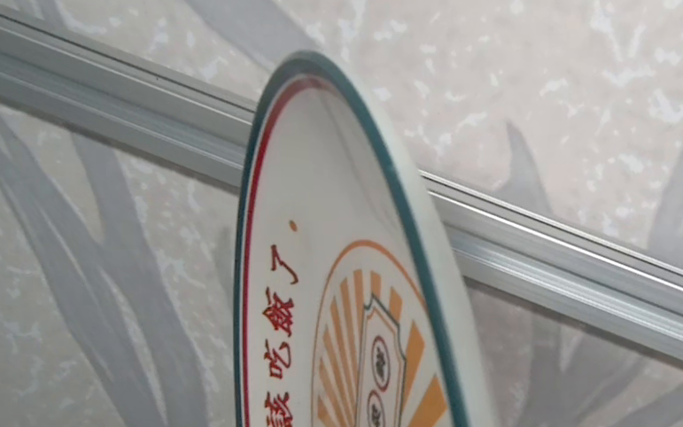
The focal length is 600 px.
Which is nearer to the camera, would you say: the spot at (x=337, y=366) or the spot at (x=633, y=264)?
The spot at (x=337, y=366)

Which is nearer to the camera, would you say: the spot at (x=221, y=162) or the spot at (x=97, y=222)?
The spot at (x=221, y=162)

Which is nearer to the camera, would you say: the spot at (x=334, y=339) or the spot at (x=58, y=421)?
The spot at (x=334, y=339)

